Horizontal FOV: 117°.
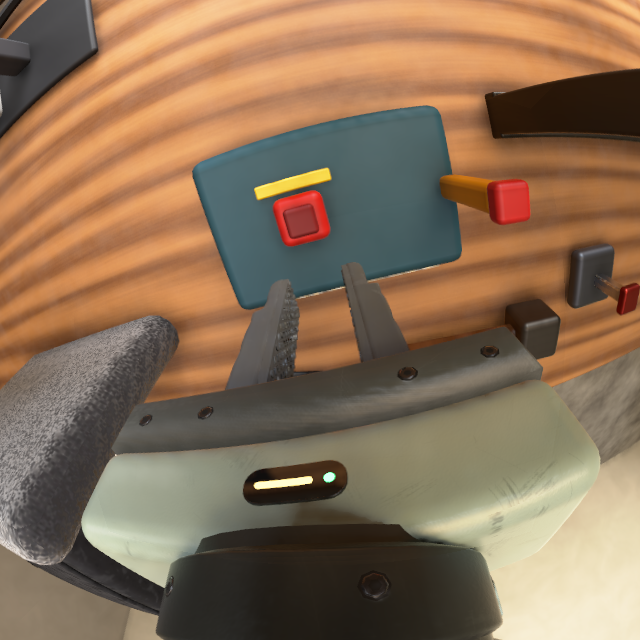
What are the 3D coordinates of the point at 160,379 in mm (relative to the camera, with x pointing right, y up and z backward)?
(-268, -100, -472)

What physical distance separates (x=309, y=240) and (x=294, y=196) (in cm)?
4.1

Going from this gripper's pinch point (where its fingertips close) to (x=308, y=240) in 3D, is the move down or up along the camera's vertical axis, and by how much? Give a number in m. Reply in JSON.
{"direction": "up", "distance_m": 0.051}

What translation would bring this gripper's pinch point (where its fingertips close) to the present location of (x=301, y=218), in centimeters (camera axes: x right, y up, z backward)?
(-1.5, 6.5, -6.1)

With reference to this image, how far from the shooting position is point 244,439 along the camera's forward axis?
6.3 cm

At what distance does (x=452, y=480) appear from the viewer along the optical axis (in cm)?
4.2

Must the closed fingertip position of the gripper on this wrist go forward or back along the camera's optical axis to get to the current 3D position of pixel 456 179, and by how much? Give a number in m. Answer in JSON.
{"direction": "forward", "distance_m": 0.032}

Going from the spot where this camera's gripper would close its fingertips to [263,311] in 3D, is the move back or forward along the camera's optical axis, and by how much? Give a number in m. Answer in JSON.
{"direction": "back", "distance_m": 0.039}

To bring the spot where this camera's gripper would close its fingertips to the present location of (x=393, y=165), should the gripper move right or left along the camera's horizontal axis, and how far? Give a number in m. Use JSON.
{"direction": "right", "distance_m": 0.065}

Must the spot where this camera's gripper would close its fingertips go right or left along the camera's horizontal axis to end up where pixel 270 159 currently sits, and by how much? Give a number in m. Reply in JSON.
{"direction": "left", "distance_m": 0.043}

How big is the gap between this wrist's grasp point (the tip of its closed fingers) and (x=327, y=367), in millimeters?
289

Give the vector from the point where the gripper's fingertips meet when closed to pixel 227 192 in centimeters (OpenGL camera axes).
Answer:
(-8.3, 9.7, -7.2)

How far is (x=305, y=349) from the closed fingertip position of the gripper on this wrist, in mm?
267

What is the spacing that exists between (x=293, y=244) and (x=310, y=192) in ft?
0.157

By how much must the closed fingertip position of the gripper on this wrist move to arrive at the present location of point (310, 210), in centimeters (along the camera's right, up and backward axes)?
(-0.8, 7.1, -5.8)

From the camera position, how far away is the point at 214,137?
307mm

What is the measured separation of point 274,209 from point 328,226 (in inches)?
1.91

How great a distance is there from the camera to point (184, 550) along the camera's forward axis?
1.62 inches

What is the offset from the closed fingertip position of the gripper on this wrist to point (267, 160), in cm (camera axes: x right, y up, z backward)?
(-4.5, 12.1, -6.0)

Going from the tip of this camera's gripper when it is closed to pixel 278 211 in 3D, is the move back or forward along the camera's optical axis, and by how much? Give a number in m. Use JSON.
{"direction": "forward", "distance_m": 0.066}
